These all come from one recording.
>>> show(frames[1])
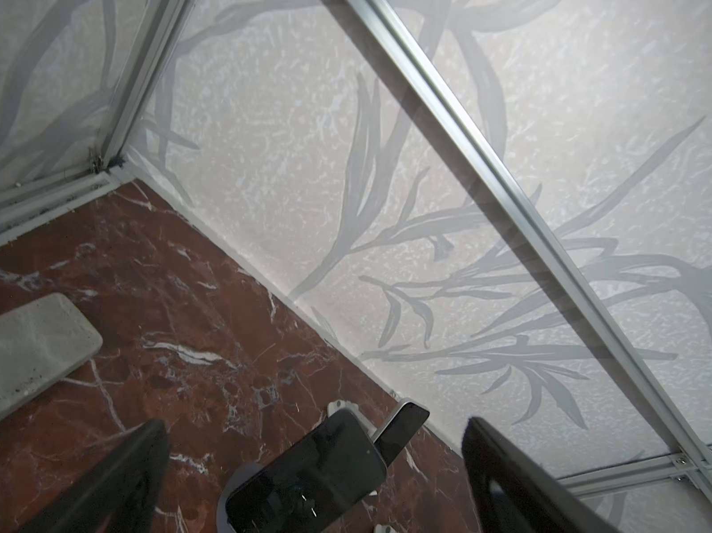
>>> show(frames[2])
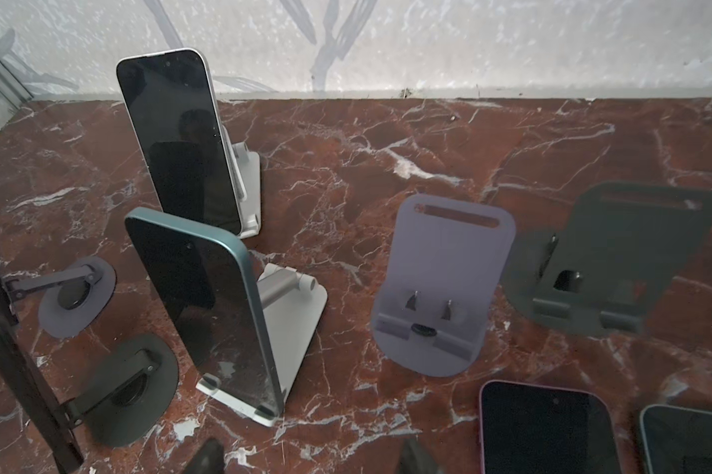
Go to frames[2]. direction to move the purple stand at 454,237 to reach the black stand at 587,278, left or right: right
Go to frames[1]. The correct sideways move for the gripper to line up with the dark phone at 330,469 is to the right.
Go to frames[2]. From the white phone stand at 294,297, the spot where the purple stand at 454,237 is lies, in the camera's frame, 0.09 m to the right, 0.04 m up and 0.11 m back.
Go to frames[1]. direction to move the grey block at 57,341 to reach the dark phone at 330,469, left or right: right
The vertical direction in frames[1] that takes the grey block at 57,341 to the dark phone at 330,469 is down.
